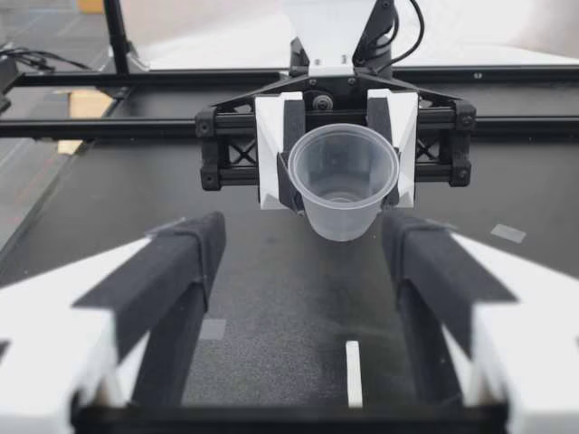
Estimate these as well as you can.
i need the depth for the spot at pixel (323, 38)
32.1cm
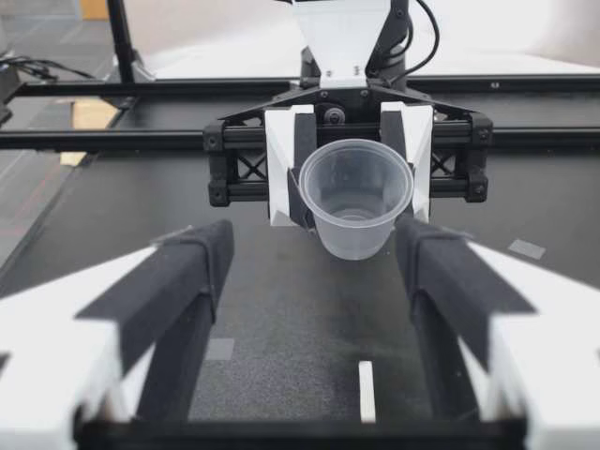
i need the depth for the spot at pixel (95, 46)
363.4cm
